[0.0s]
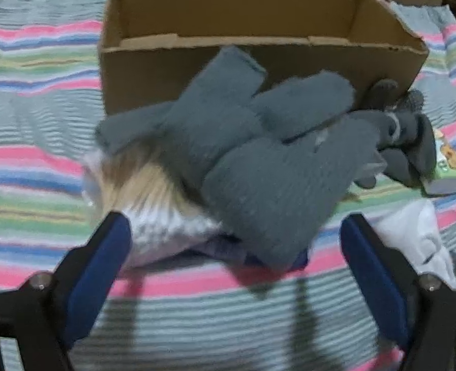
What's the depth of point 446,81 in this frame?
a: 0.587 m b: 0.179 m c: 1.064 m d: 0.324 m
d
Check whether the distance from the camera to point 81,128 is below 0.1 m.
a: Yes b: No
b
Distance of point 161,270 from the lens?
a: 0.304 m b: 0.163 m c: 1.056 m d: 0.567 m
b
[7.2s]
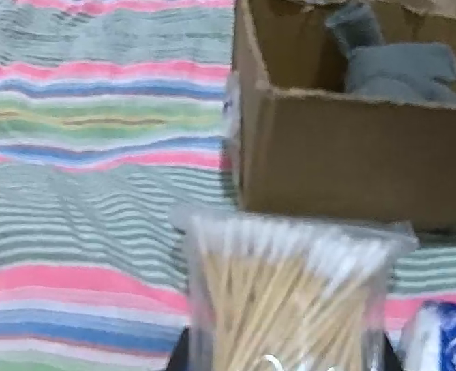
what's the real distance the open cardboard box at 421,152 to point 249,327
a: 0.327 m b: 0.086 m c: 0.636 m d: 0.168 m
b
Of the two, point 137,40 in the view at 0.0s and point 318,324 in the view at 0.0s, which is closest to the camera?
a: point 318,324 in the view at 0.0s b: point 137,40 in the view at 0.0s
a
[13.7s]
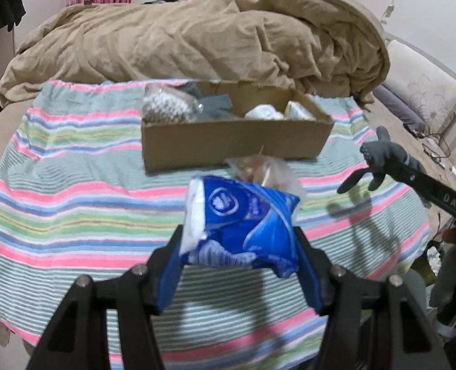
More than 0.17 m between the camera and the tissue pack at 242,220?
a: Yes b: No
b
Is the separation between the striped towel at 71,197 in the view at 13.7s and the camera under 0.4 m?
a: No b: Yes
b
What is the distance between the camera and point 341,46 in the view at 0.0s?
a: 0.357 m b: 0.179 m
b
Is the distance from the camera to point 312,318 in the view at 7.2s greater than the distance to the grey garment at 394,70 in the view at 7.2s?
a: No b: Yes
a
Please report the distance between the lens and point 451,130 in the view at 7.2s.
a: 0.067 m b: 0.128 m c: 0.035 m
b
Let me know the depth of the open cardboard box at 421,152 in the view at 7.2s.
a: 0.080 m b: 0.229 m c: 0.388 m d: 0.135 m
d
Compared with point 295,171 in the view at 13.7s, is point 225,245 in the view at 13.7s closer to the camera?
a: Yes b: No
a
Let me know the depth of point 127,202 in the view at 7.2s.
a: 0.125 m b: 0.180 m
b
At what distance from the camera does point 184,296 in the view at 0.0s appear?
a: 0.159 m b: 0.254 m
a
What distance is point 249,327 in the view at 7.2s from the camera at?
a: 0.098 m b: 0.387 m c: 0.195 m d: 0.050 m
a
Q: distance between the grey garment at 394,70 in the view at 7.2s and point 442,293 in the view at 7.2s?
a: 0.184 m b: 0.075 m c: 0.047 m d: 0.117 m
d
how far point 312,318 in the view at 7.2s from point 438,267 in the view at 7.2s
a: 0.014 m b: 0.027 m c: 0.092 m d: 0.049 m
c
